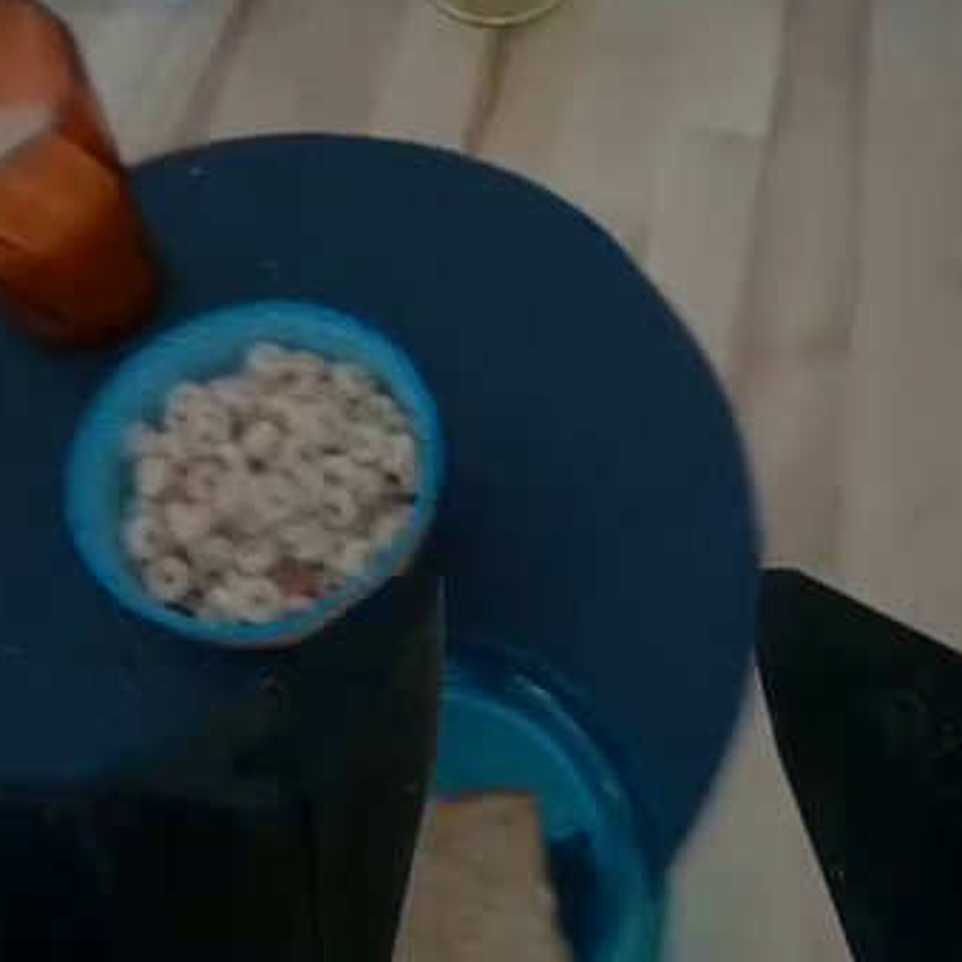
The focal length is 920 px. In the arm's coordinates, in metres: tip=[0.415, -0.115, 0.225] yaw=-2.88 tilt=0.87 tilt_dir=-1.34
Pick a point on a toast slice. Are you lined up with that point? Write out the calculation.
Toast slice: at (475, 886)
Going straight down, the gripper lands at: (543, 849)
Error right in the image ≈ -0.022 m
Error up in the image ≈ -0.012 m
Image right, in the arm's axes = (cos(yaw), sin(yaw)) = (cos(-2.88), sin(-2.88)) = (-0.966, -0.259)
Image up, in the arm's axes = (-sin(yaw), cos(yaw)) = (0.259, -0.966)
Move = error right × image right + error up × image up = -0.022 × (-0.966, -0.259) + (-0.012) × (0.259, -0.966) = (0.018, 0.017) m
Target = tip + move = (0.415, -0.115) + (0.018, 0.017) = (0.433, -0.098) m
Length of the move = √(0.018² + 0.017²) = 0.025 m
Lined up (within 0.02 m)? 0.025 ≥ 0.02, so no
